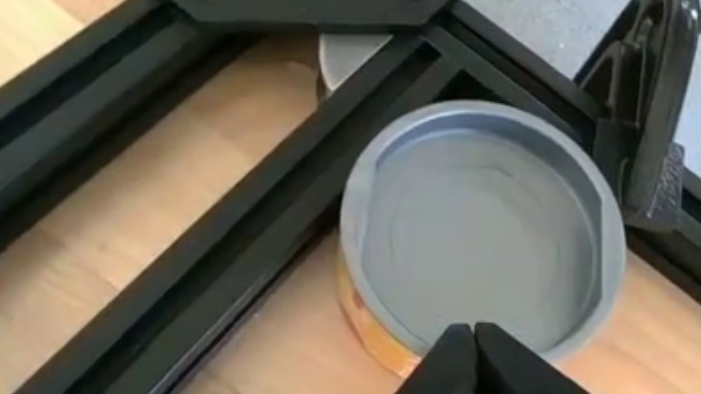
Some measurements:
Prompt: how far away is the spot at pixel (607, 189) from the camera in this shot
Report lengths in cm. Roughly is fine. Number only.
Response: 13

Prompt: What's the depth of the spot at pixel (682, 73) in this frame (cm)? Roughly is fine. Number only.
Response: 14

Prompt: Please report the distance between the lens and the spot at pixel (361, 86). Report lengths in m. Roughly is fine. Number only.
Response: 0.15

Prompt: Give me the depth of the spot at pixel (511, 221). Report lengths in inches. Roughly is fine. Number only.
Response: 5

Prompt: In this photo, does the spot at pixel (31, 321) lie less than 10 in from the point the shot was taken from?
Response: Yes

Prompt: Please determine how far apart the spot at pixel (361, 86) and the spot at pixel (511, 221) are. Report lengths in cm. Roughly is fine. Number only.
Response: 5

